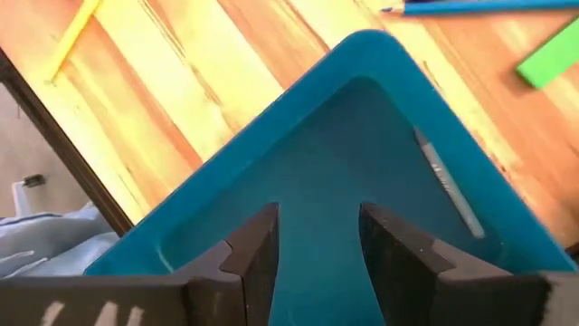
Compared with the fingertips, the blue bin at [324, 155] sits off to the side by 1.0 centimeters right.
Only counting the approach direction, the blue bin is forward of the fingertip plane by 11.0 centimeters.
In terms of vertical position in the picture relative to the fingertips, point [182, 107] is further up.
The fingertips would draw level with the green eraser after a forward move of 9.4 centimeters.
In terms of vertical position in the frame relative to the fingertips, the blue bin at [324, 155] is further up.
